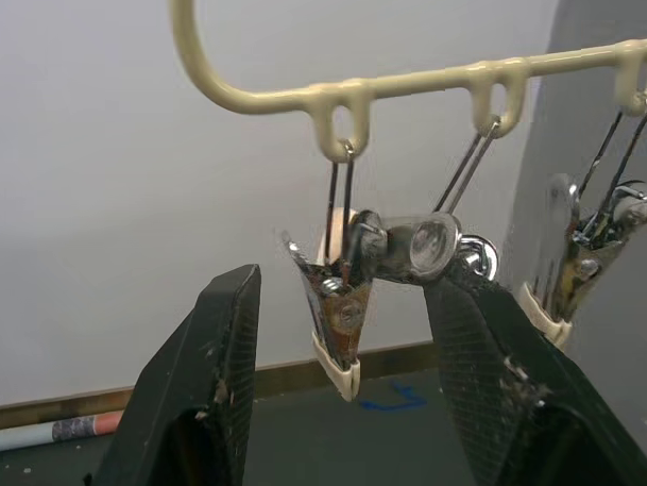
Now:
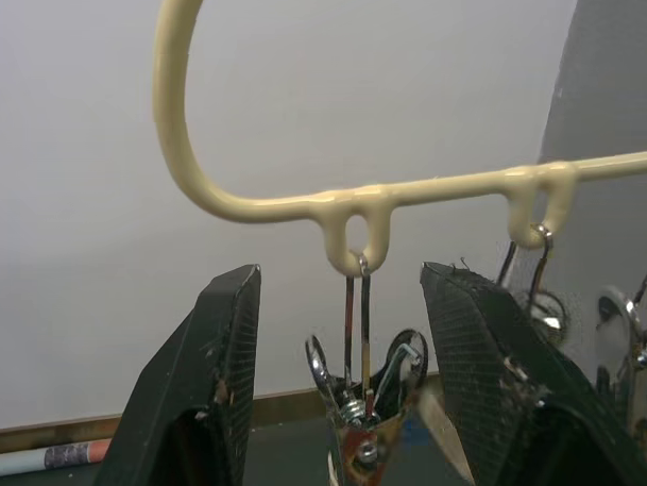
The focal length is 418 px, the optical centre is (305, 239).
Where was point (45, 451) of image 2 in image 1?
[52, 425]
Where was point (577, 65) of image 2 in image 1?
[571, 28]
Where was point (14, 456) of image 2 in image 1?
[22, 430]
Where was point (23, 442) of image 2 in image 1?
[31, 417]
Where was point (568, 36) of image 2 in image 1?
out of view
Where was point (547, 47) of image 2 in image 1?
[541, 10]
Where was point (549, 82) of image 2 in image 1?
[543, 47]
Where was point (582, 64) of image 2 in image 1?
[576, 27]
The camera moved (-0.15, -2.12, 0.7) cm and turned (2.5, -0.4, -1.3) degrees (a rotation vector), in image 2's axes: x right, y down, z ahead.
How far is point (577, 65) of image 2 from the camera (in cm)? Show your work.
Same point in image 1: (571, 28)
Lens distortion: small
Without the rotation = (571, 28) rotated by (-2.5, 0.4, 1.3) degrees = (574, 55)
Shift in y = 55 − 65 = -10 px
Pixels from centre = 55 − 239 = -184 px
Depth = (focal length × move down − pixels from centre × move ahead) / shift = (418 × (-2.12) − (-184) × 0.7) / (-10) = (-886.16 − (-128.8)) / (-10) = -757.36 / (-10) = 75.7 cm
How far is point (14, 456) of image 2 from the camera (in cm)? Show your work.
Same point in image 1: (22, 430)
Lens distortion: small
Without the rotation = (22, 430) rotated by (-2.5, 0.4, 1.3) degrees = (16, 445)
Shift in y = 445 − 456 = -11 px
Pixels from centre = 445 − 239 = 206 px
Depth = (focal length × move down − pixels from centre × move ahead) / shift = (418 × (-2.12) − 206 × 0.7) / (-11) = (-886.16 − 144.2) / (-11) = -1030.36 / (-11) = 93.7 cm
